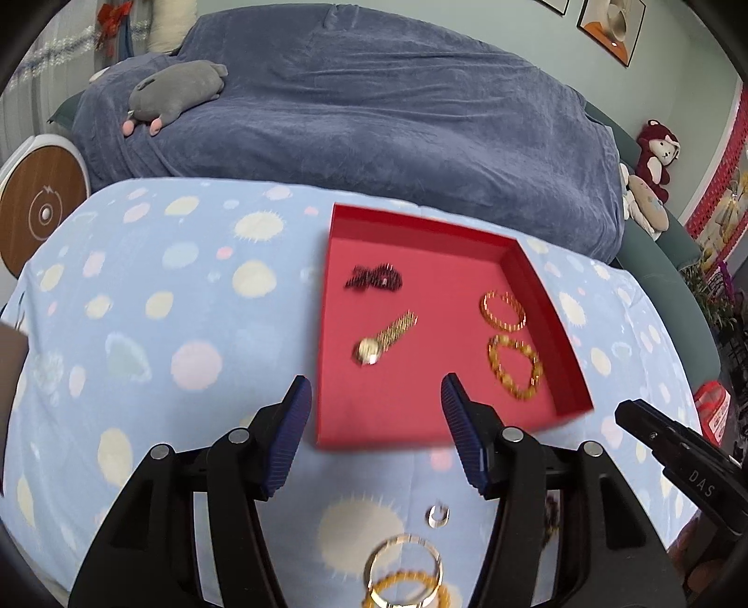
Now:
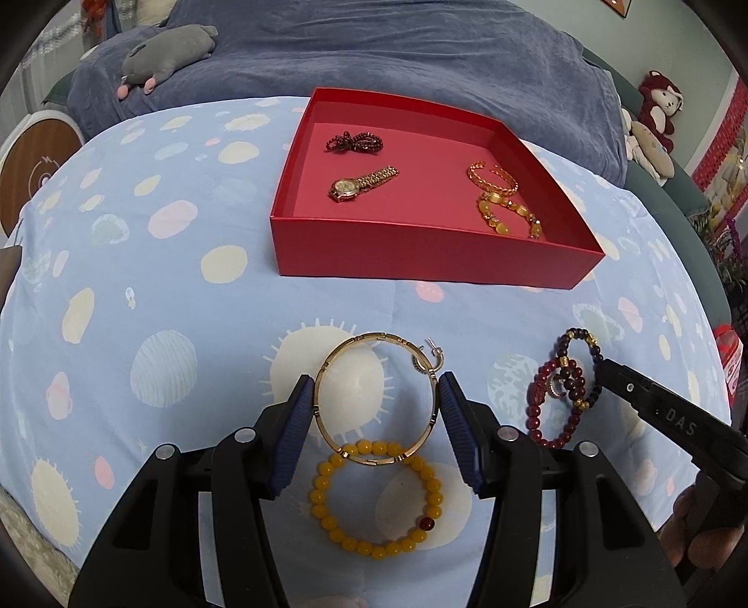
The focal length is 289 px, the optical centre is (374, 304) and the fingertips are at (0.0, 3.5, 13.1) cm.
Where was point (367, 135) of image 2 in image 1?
[387, 268]
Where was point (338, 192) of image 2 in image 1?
[362, 358]
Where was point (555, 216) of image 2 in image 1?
[556, 358]
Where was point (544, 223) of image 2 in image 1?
[545, 365]
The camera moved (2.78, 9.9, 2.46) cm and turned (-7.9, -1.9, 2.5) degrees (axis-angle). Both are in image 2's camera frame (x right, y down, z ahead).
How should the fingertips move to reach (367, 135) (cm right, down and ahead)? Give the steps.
In image 1: (387, 268)
Lens distortion: too large to triangulate
Estimated depth ≈ 26.6 cm
Right of the camera ≈ -0.7 cm
Down from the camera ≈ -17.7 cm
Offset = (right, down, depth) - fingertips = (-0.7, -17.7, 26.6) - (0.0, 3.5, 13.1) = (-0.7, -21.2, 13.5) cm
If I closed now, would that point be between the fingertips? no
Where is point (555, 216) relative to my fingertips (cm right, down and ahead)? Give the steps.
In image 1: (556, 358)
Lens distortion: too large to triangulate
Estimated depth ≈ 22.8 cm
Right of the camera ≈ 17.4 cm
Down from the camera ≈ -8.4 cm
Offset = (right, down, depth) - fingertips = (17.4, -8.4, 22.8) - (0.0, 3.5, 13.1) = (17.4, -11.9, 9.7) cm
If I closed now, would that point be between the fingertips? no
